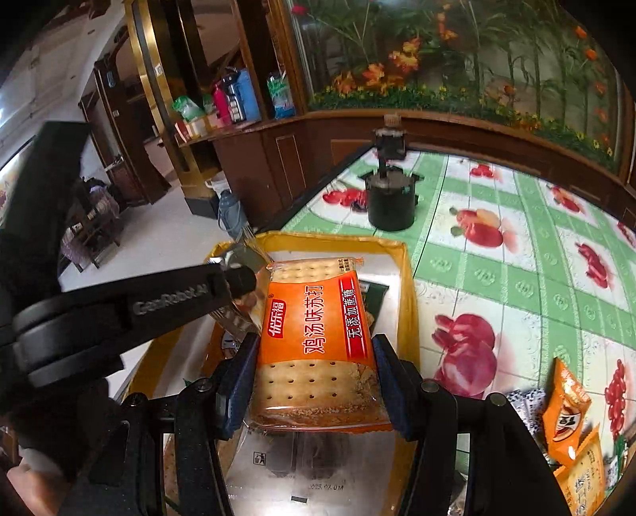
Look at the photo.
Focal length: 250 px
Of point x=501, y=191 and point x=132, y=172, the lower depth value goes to point x=501, y=191.
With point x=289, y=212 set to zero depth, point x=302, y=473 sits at -8.1 in.
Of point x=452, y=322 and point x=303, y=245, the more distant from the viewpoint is point x=303, y=245.
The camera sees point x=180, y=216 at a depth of 89.0 in.
